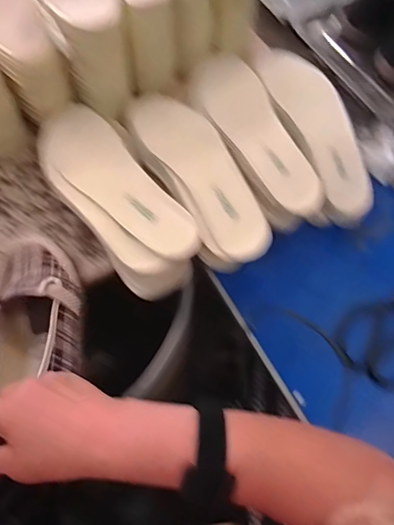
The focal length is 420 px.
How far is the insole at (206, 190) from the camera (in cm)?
51.0
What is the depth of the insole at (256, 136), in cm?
53.5
